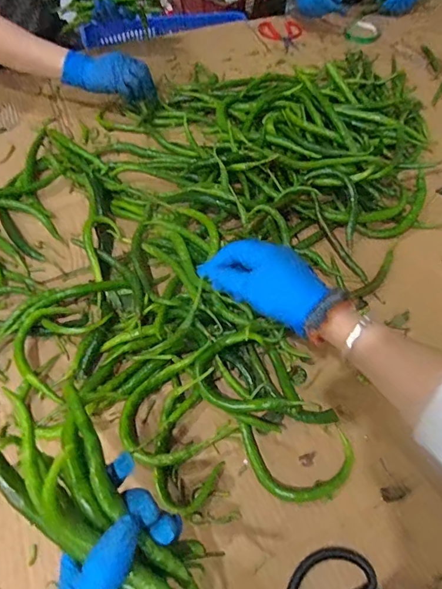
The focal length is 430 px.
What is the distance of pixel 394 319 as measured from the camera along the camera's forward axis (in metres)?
0.565

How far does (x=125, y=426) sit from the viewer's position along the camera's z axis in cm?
46.7

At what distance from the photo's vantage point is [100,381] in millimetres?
501

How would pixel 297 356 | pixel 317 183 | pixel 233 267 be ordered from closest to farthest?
1. pixel 233 267
2. pixel 297 356
3. pixel 317 183

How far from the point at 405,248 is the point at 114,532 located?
54.2 cm

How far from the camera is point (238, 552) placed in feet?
1.372

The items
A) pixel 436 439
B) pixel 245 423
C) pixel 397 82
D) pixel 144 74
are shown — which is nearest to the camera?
pixel 436 439

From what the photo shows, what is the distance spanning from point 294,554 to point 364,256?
0.389 metres

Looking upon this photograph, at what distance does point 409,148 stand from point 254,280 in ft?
1.575

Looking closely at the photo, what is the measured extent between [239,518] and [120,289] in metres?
0.312

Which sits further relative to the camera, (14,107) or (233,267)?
(14,107)

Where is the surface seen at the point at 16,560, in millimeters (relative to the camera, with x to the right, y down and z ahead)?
(-193, 251, 411)

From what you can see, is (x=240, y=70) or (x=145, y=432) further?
(x=240, y=70)

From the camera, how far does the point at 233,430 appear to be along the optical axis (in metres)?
0.482

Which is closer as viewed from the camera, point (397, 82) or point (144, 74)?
point (144, 74)

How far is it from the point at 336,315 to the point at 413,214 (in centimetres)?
37.4

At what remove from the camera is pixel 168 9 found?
6.944ft

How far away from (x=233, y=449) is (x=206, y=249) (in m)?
0.255

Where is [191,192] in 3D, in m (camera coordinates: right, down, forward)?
(-0.044, -0.152, 0.646)

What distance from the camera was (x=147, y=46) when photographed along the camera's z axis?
0.966m

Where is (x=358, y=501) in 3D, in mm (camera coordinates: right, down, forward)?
(141, 212, 446)

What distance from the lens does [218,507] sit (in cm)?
44.0

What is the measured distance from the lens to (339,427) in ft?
1.601
